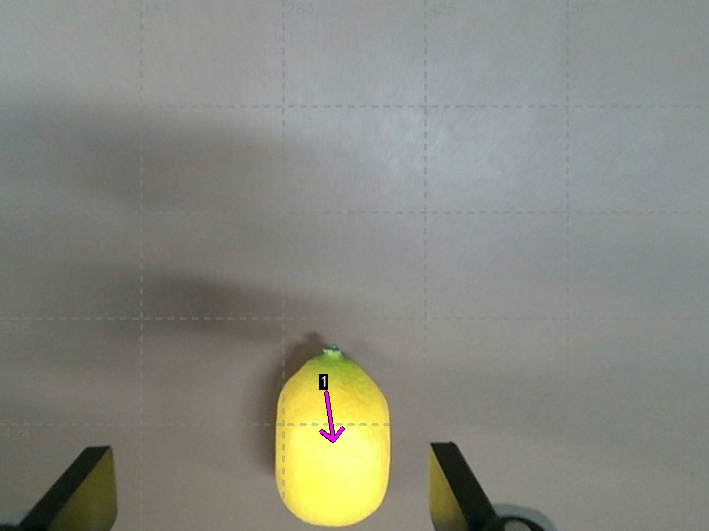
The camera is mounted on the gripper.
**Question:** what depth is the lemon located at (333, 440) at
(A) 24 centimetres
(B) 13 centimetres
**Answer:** (A)

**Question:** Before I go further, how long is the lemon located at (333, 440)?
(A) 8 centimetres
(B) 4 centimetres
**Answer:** (A)

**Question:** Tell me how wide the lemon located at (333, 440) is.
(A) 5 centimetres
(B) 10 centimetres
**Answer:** (A)

